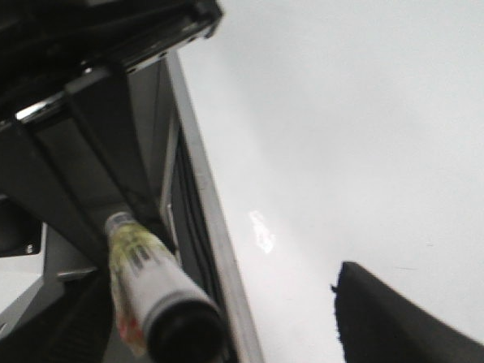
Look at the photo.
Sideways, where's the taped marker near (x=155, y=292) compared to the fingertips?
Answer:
Left 0.017 metres
